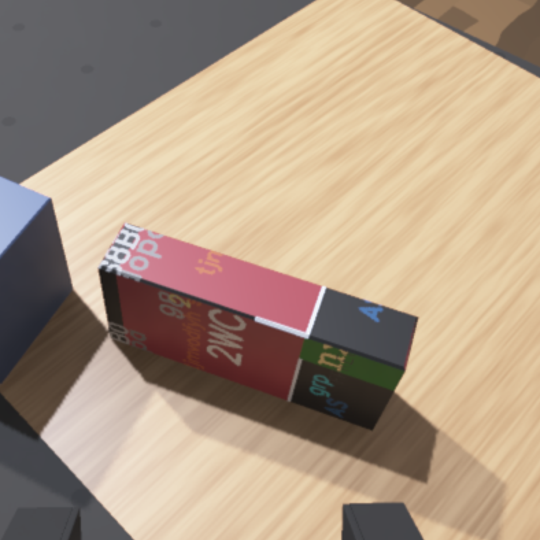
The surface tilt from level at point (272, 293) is 0°.
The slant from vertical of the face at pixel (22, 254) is 0°.
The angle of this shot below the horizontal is 54°.
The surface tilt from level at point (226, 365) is 90°.
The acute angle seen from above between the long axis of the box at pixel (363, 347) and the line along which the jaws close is 21°.
